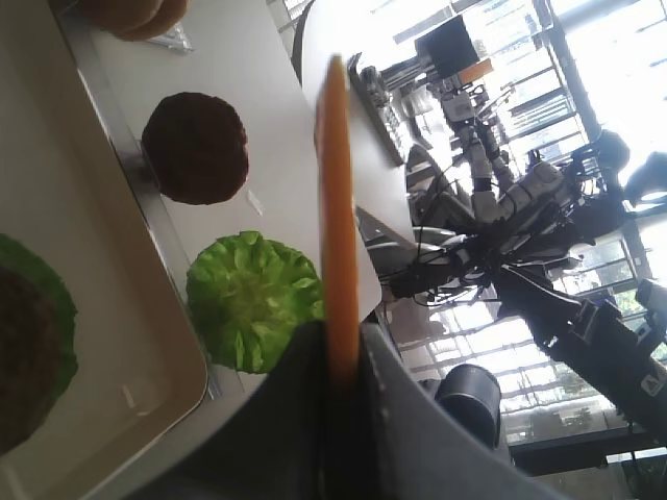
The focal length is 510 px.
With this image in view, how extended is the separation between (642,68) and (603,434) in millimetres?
3479

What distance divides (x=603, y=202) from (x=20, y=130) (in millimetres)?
1560

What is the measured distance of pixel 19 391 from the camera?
0.23 m

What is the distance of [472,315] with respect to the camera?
145.27 inches

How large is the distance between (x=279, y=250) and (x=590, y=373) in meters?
0.30

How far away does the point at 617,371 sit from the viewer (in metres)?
0.44

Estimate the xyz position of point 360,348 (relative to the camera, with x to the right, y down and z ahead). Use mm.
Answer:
(5, 24, 101)

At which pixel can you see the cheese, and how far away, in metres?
(336, 208), 0.090 metres

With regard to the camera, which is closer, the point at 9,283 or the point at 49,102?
the point at 9,283

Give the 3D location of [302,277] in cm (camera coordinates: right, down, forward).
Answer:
(-2.4, 3.8, 38.8)

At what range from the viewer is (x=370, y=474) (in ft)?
0.26

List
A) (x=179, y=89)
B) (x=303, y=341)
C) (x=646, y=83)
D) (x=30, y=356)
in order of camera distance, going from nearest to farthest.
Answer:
(x=303, y=341) < (x=30, y=356) < (x=179, y=89) < (x=646, y=83)

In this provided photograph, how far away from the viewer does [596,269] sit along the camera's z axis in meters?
4.36

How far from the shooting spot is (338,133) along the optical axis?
90mm

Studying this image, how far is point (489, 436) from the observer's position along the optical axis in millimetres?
471

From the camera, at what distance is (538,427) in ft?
12.33

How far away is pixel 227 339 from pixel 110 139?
0.18 meters

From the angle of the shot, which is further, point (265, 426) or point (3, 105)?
point (3, 105)
